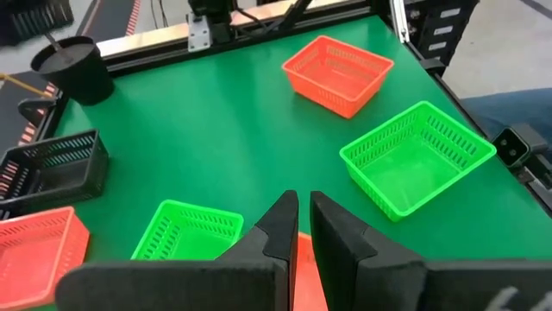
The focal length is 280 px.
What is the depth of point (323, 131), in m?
0.463
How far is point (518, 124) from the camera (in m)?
0.371
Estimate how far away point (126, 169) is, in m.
0.472
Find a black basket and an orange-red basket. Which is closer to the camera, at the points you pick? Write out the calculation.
Black basket: pixel (53, 168), depth: about 48.5 cm
Orange-red basket: pixel (336, 72), depth: about 54.4 cm
Compare the depths: 48.5 < 54.4
Answer: black basket
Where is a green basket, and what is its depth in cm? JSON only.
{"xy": [420, 151], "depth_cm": 41.4}
